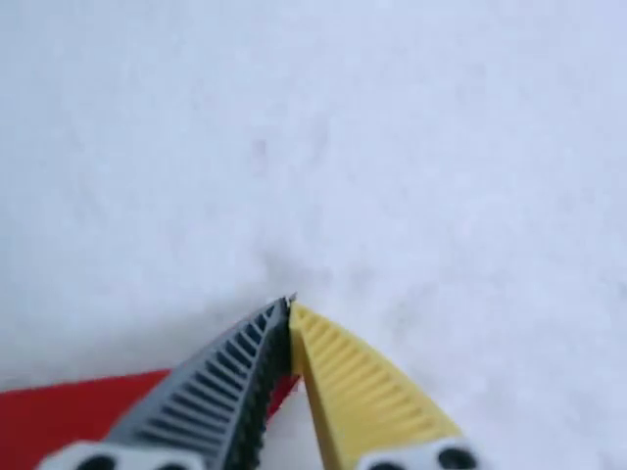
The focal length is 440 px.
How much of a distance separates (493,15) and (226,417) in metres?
0.164

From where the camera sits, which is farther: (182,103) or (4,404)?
(182,103)

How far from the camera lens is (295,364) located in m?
0.120

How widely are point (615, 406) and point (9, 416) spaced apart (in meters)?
0.178

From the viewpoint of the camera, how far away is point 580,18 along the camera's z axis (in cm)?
16.9

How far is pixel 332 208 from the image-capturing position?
0.143 meters

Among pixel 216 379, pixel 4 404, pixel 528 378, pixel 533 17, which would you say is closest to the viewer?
pixel 216 379

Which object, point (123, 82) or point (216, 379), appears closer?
point (216, 379)

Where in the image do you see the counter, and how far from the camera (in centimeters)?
[392, 146], 14.9 centimeters

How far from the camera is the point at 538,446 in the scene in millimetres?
135

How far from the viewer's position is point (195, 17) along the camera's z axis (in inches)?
5.93

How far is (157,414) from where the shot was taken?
0.084 metres

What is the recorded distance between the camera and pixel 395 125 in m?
0.151

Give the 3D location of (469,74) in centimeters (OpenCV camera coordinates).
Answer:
(5.6, -5.7, 15.8)

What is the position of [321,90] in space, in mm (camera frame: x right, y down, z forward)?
(3, -49, 151)

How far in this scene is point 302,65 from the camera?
0.152m

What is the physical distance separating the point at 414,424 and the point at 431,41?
0.131 metres

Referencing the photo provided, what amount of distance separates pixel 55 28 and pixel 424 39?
12.5cm
